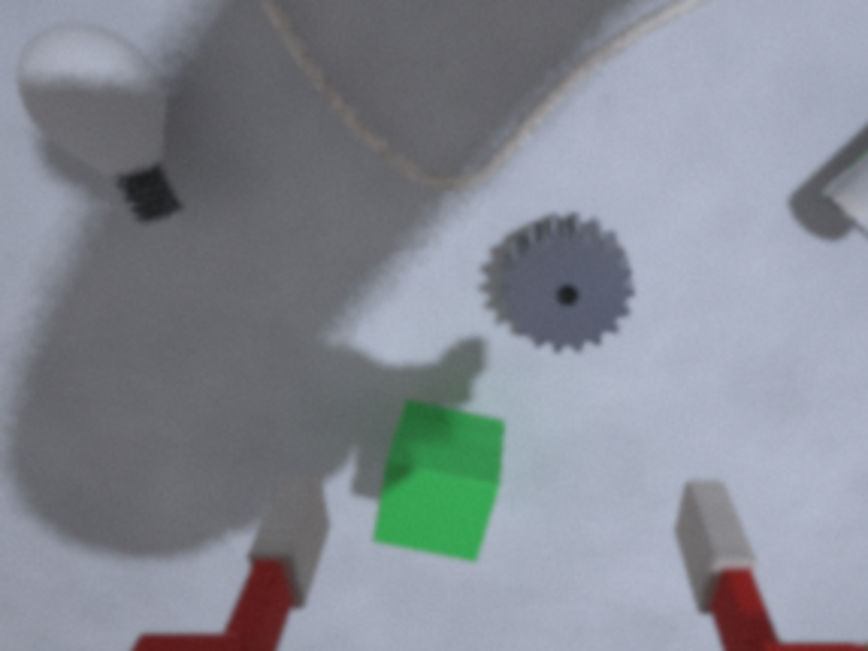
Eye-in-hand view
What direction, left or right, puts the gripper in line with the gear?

right

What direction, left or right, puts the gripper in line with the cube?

left

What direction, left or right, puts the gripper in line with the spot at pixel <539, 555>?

right

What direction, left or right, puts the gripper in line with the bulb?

left

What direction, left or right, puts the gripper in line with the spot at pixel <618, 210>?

right

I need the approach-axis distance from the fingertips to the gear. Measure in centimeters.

10.3 cm

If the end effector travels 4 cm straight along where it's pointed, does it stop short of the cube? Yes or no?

yes

